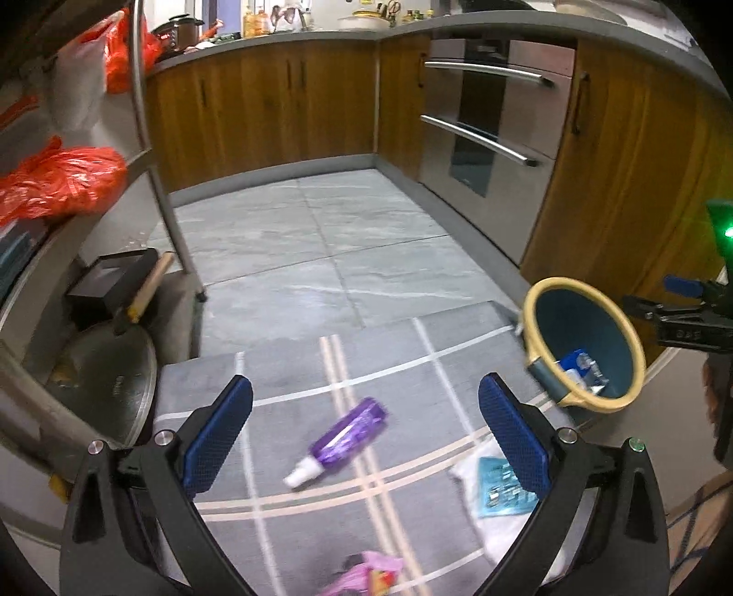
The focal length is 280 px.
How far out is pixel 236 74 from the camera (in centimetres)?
85.8

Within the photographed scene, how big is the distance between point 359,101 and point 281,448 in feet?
4.811

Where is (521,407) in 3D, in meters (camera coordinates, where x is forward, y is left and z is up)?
(0.080, -0.054, -0.036)

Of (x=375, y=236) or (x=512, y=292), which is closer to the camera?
(x=512, y=292)

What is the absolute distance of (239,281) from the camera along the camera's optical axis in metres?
0.795

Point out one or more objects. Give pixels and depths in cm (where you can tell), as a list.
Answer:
- tiled floor (321, 239): 95.1 cm
- white sheet (509, 532)
- wooden cabinets (619, 174)

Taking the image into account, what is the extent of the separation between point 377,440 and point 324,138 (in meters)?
1.397

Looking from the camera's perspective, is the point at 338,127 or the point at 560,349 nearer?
the point at 560,349

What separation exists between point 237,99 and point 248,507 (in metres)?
1.426

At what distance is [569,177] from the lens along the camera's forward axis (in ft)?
1.444

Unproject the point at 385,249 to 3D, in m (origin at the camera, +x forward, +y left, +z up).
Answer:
(0.912, -0.072, 0.167)

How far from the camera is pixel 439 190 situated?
952 mm

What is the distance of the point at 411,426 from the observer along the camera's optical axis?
287 millimetres

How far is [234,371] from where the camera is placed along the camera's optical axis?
32.4cm

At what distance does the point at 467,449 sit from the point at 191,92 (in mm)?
1524

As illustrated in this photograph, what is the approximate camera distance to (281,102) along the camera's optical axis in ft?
3.427

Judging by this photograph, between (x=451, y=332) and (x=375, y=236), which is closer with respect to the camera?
(x=451, y=332)

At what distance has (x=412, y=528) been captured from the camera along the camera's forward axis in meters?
0.204
